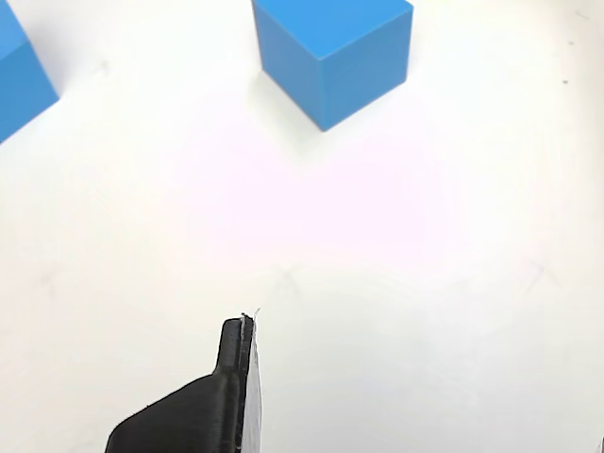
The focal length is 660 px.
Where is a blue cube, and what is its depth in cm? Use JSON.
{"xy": [336, 54], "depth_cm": 25.8}
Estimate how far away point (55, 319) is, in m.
0.26
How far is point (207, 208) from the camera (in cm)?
27.8
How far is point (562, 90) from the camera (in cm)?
29.9
